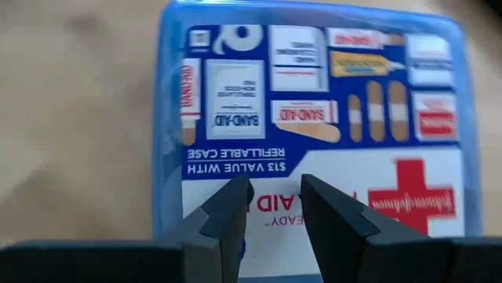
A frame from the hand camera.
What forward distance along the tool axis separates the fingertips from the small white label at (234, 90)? About 1 centimetre
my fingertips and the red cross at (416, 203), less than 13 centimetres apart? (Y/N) Y
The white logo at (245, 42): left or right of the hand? Left
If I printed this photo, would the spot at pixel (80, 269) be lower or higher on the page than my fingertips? Lower
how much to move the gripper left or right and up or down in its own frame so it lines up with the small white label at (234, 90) Left 2 centimetres, then up 4 centimetres
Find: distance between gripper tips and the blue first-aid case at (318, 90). About 4 centimetres
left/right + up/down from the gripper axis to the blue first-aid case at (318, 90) Right 2 centimetres, then up 4 centimetres
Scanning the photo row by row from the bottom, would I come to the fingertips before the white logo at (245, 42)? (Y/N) Y
